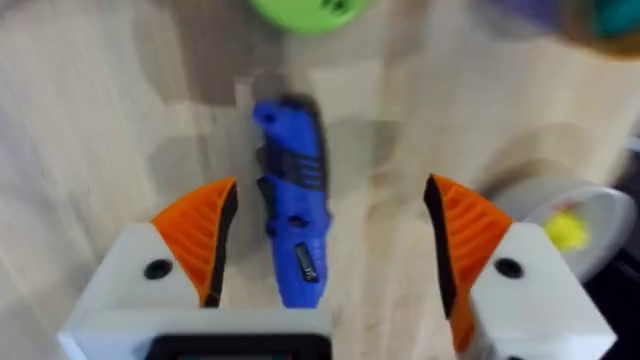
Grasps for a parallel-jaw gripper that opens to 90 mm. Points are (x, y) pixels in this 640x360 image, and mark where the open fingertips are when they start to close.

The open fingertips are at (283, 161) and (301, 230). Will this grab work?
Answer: No

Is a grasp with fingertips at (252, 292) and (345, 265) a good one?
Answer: No

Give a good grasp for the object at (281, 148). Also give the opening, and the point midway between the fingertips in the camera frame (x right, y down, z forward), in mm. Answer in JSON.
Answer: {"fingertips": [[247, 208], [335, 189]], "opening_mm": 73, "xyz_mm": [-25, 20, 295]}

